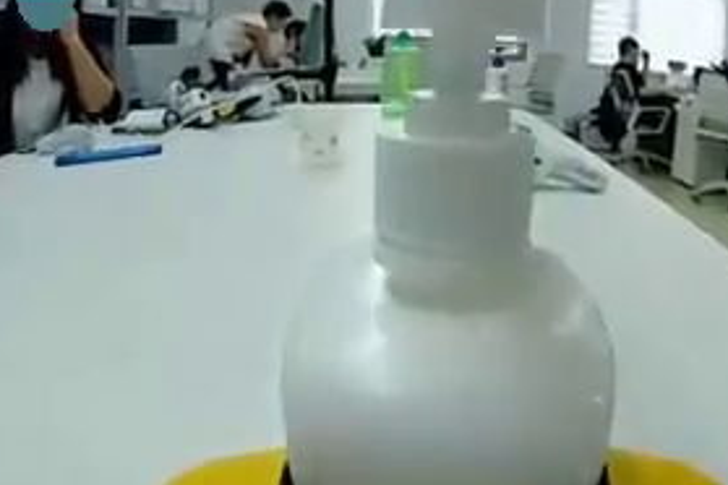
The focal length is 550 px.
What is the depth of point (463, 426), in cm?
8.1
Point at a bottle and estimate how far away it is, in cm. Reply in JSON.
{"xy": [447, 353], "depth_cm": 8.5}
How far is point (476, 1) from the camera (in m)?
0.083
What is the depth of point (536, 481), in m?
0.083
